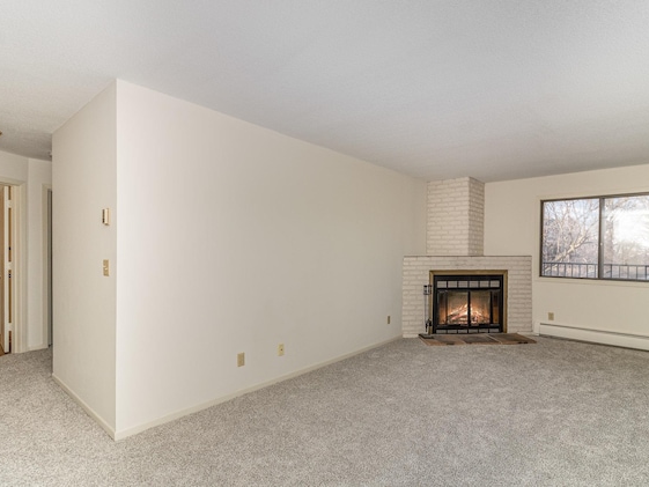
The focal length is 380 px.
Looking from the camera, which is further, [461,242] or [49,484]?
[461,242]

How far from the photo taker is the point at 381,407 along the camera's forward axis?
9.81 ft

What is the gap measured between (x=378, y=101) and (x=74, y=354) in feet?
10.4

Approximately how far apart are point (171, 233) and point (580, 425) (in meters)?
3.31

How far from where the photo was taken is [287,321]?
3.70 meters

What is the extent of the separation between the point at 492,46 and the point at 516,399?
2747 mm

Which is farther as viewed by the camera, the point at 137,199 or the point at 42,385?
the point at 42,385

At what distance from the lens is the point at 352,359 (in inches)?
171

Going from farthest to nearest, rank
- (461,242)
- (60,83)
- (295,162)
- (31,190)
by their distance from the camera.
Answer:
1. (461,242)
2. (31,190)
3. (295,162)
4. (60,83)

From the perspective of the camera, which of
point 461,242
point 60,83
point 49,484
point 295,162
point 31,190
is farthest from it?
point 461,242

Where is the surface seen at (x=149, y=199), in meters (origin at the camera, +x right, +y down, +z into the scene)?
(-1.23, -0.31, 2.70)

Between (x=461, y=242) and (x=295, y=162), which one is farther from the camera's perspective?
(x=461, y=242)

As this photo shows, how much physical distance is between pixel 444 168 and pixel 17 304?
18.2 feet

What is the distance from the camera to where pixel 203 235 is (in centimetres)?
301

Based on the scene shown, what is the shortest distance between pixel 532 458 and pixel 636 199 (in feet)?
14.3

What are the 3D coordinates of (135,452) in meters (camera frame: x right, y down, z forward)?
(-1.17, 1.30, 2.37)

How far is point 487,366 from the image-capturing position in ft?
13.3

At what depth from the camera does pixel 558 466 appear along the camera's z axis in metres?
2.18

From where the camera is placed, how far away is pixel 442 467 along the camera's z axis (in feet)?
7.14

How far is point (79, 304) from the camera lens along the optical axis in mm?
3077

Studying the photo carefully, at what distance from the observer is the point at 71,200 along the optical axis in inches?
127

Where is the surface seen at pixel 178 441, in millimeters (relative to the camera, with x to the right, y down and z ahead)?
(-954, 1299, 2505)

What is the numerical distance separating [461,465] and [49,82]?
3.54 meters
